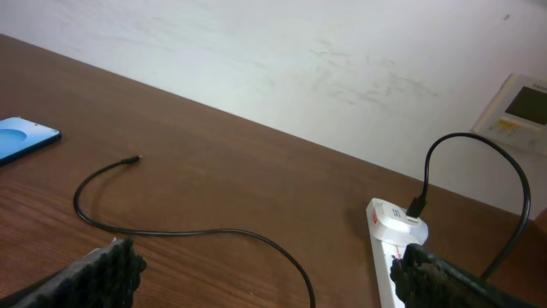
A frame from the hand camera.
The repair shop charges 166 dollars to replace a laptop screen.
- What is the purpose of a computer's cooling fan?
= It moves air to carry heat away from the computer's parts.
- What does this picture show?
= A brown tabletop against a pale wall holds a black cable, a white adapter with a cable plugged in, and part of a light blue object, with dark gripper fingers at the bottom edge.
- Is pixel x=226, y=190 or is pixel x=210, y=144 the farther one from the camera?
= pixel x=210, y=144
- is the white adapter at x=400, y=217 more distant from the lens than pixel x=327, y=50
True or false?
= False
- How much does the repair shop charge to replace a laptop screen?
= 166 dollars
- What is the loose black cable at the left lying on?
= The brown tabletop
